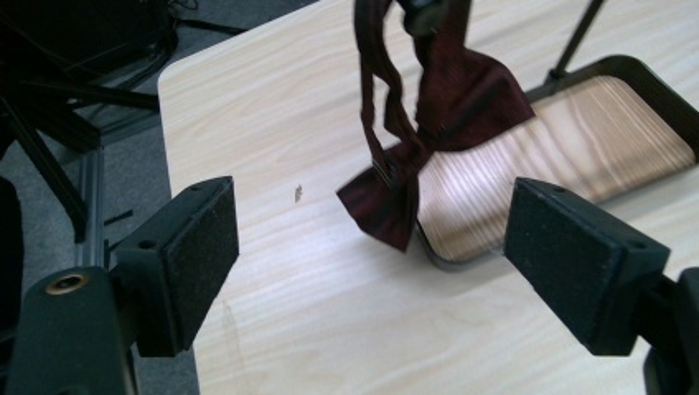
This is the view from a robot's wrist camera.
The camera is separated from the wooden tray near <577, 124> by 10.6 inches.
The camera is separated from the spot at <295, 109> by 13.4 inches.
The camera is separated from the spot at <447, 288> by 9.8 inches.
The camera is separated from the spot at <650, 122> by 10.2 inches.
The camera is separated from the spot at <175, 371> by 34.3 inches.
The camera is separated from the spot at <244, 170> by 12.7 inches.
